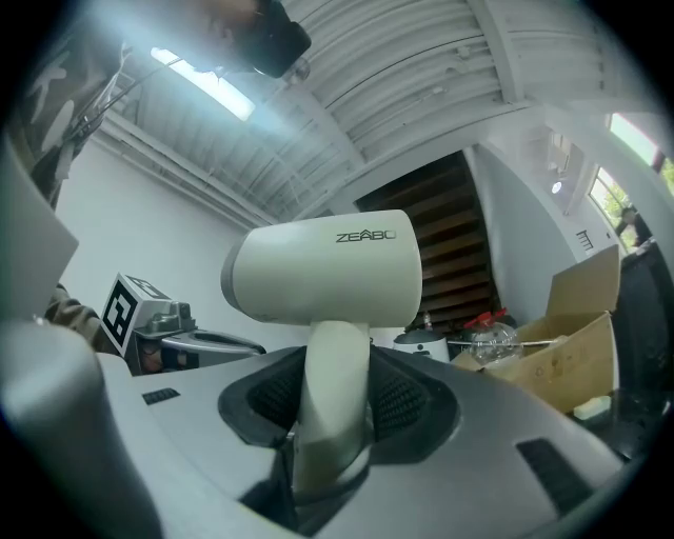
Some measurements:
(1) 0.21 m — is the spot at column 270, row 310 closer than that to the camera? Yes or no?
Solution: yes
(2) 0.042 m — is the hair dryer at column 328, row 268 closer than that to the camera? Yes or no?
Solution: no
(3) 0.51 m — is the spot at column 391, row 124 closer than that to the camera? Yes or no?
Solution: no
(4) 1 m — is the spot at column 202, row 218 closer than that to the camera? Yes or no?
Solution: no
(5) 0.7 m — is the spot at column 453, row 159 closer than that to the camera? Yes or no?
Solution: no
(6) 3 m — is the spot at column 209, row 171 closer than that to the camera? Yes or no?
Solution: yes
